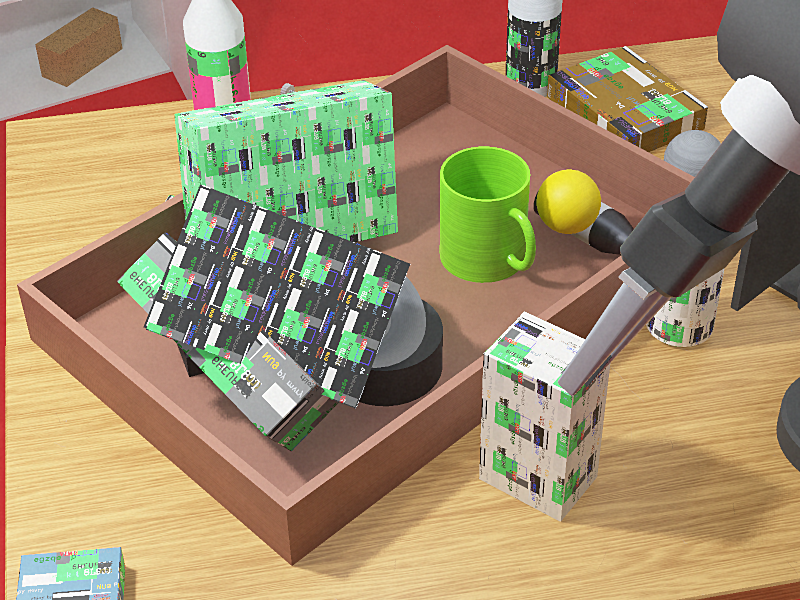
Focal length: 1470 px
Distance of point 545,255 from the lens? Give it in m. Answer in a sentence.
It's 1.57m away.
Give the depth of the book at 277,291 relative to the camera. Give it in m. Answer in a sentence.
The depth is 1.33m.
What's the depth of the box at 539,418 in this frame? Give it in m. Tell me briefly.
About 1.24m from the camera.
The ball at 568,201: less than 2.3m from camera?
yes
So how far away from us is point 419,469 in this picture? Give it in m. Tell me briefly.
1.35m.
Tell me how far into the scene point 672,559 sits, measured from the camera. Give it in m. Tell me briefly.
Roughly 1.27m from the viewpoint.
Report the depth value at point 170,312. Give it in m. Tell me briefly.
Approximately 1.32m.
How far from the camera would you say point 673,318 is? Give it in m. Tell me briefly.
Approximately 1.44m.
